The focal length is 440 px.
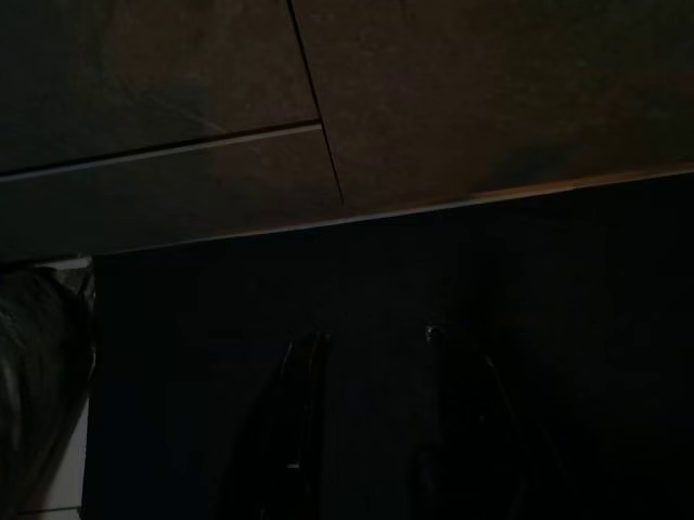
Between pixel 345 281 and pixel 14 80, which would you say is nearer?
pixel 14 80

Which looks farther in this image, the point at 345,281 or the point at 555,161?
the point at 345,281

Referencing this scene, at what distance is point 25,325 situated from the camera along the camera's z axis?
0.67 meters

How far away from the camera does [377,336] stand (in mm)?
715

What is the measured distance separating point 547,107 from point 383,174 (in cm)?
19.9

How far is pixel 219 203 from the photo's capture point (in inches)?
23.03

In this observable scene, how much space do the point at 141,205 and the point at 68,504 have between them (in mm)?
538

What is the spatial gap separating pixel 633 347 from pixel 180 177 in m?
0.69

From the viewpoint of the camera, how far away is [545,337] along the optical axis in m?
0.68

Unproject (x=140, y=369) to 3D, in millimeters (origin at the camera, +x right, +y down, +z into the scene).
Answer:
(-365, 197, 745)

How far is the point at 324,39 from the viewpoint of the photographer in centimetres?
31.7

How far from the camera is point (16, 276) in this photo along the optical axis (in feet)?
2.34

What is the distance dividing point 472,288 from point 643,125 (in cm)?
32.8

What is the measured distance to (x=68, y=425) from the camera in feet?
2.42

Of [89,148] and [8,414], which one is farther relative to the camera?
[8,414]

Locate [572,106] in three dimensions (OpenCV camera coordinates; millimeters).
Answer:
(221, -150, 444)

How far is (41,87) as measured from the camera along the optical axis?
0.33 m

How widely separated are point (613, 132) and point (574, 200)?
0.24m

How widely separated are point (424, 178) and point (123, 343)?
58.7cm

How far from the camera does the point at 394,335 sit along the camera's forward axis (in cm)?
71.2

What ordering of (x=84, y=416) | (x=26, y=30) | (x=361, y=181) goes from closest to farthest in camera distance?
(x=26, y=30)
(x=361, y=181)
(x=84, y=416)

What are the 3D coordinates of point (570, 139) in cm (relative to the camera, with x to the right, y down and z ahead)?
(25.4, -13.6, 51.2)

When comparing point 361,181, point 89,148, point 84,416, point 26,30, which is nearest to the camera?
point 26,30
